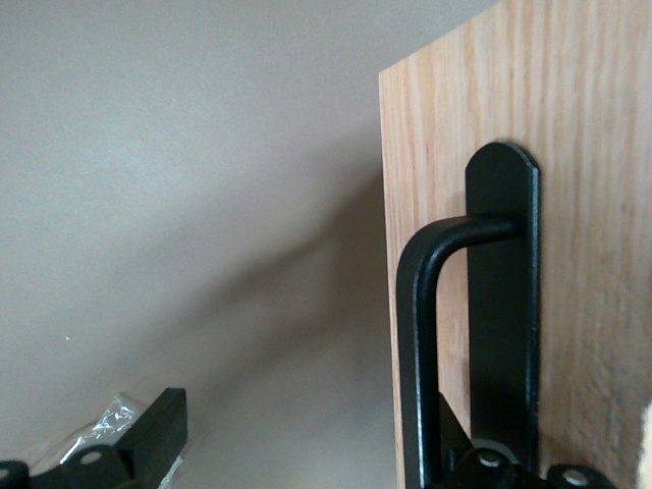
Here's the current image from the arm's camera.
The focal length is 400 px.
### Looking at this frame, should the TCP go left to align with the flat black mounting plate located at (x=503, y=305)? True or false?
False

